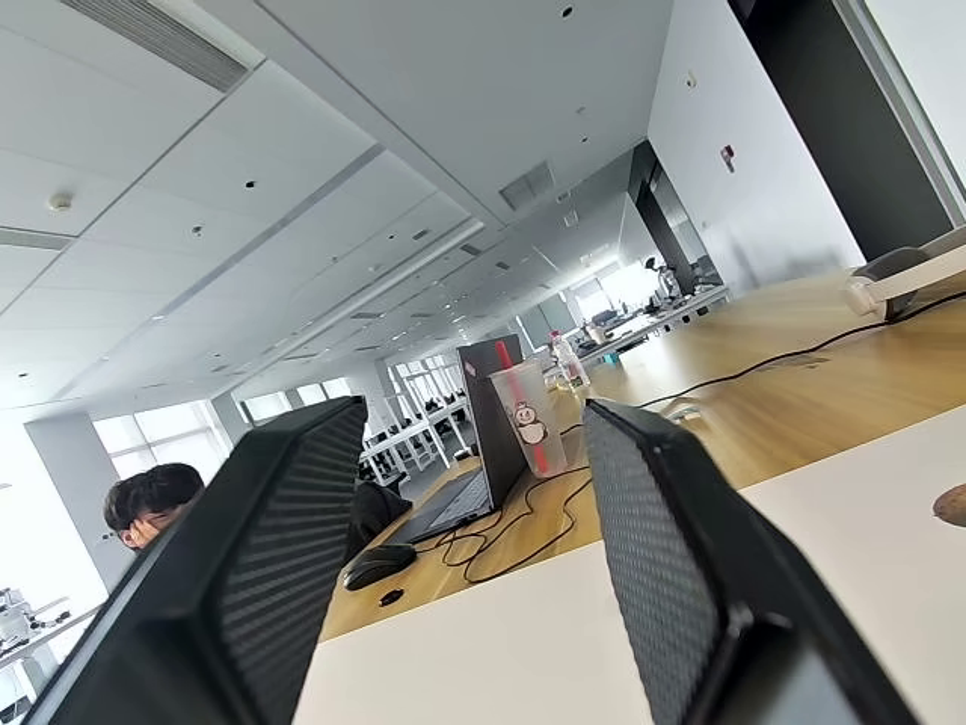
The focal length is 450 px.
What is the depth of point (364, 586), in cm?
62.6
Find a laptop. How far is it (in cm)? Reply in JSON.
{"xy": [485, 497], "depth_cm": 70.4}
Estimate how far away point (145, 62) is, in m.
1.851
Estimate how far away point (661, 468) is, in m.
0.065
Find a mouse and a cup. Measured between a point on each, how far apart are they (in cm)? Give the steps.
Mouse: at (373, 565), depth: about 62.6 cm
Cup: at (521, 388), depth: about 68.3 cm
Offset in the image plane: about 31.8 cm
Depth offset = 68.3 - 62.6 = 5.7 cm
Distance = sqrt(offset in the image plane^2 + depth offset^2) = sqrt(31.8^2 + 5.7^2) = 32.3 cm
